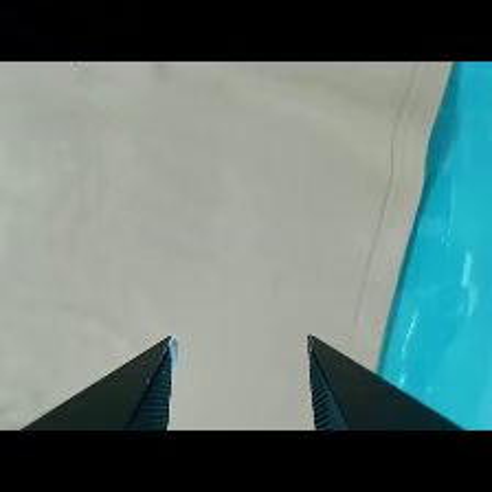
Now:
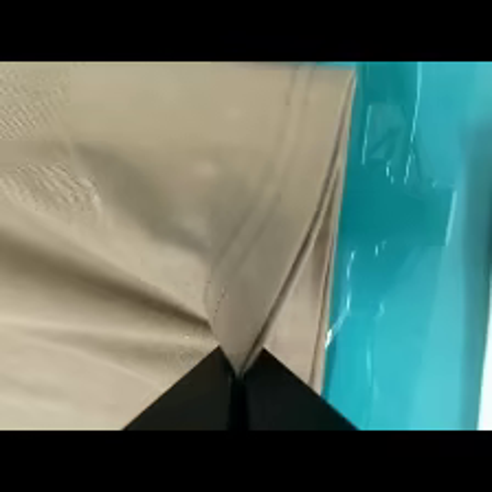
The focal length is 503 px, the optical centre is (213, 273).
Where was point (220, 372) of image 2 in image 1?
on the gripper
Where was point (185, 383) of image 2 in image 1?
on the gripper
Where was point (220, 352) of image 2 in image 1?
on the gripper
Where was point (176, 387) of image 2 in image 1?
on the gripper
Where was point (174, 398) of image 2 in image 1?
on the gripper
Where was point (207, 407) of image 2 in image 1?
on the gripper
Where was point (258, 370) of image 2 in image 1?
on the gripper
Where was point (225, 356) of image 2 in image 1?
on the gripper
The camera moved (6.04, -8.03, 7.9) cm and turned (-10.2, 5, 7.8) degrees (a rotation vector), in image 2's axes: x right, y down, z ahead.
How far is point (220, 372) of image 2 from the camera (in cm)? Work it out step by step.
Match in image 1: it moves with the camera, so can't triangulate
Depth by eye ≈ 13.5 cm
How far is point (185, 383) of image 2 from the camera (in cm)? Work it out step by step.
Match in image 1: it moves with the camera, so can't triangulate
Depth by eye ≈ 12.8 cm
